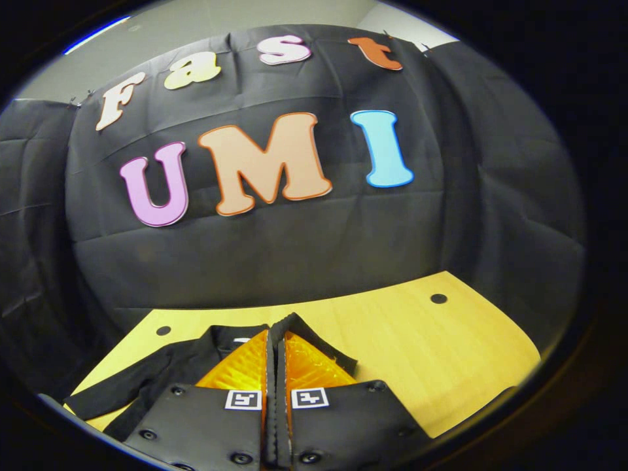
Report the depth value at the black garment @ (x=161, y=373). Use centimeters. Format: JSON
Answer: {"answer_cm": 29.2}
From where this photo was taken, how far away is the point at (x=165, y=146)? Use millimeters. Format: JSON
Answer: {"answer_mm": 544}
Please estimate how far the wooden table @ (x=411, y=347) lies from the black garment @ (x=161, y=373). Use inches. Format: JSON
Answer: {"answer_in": 22.4}
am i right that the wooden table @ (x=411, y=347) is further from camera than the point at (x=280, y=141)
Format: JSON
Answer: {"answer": false}
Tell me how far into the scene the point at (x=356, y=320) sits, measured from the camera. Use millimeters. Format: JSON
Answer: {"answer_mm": 533}
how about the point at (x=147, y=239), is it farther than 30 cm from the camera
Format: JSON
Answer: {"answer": true}
